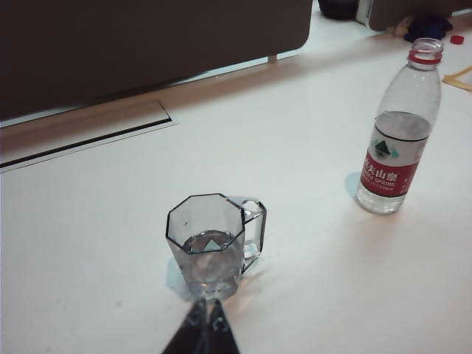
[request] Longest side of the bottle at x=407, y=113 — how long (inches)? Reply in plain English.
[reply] around 8.9 in
